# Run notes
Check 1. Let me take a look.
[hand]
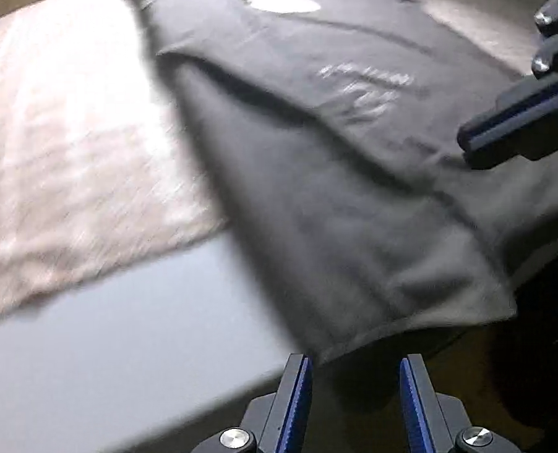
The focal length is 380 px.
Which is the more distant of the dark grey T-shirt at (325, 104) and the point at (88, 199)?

dark grey T-shirt at (325, 104)

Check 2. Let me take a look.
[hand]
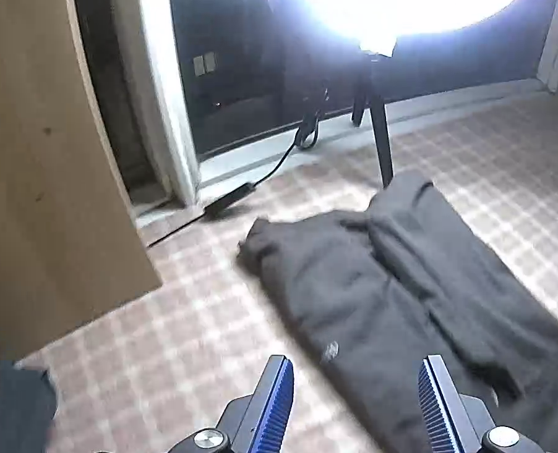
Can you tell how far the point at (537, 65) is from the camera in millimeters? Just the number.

744

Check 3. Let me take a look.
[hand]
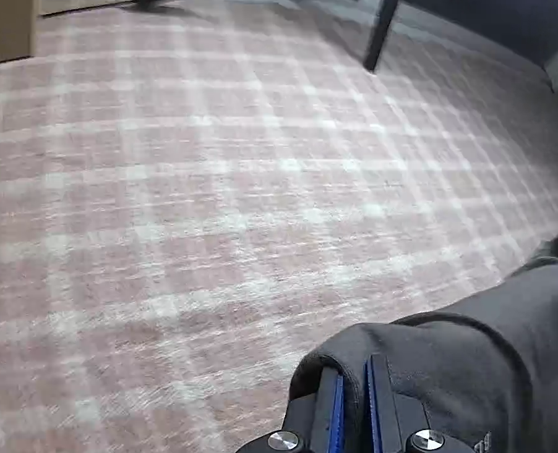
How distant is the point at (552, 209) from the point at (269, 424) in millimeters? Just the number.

380

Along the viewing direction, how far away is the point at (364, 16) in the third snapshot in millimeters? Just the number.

406

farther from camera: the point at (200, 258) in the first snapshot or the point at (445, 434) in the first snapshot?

point at (200, 258) in the first snapshot

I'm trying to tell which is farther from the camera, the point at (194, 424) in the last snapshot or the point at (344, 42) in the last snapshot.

point at (344, 42) in the last snapshot

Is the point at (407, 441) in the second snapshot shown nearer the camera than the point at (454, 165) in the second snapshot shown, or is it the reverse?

point at (407, 441) in the second snapshot shown

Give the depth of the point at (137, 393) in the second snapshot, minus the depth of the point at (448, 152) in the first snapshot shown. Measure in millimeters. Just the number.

92

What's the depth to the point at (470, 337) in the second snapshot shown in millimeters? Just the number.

307

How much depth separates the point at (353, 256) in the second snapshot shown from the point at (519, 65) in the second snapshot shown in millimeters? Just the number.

326

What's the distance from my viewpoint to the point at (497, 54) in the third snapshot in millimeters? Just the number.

561

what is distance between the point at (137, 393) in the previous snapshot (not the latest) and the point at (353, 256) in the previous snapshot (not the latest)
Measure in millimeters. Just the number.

262

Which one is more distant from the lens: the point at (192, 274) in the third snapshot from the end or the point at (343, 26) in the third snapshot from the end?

point at (343, 26) in the third snapshot from the end

